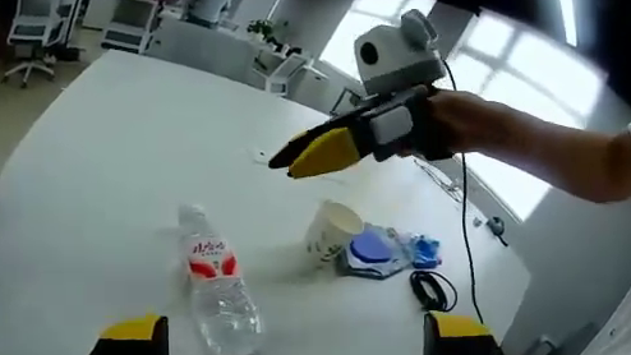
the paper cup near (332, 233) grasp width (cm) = 6
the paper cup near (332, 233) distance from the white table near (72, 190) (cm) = 35
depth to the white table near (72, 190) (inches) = 10
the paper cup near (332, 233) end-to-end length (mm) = 90
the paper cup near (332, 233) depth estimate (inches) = 14
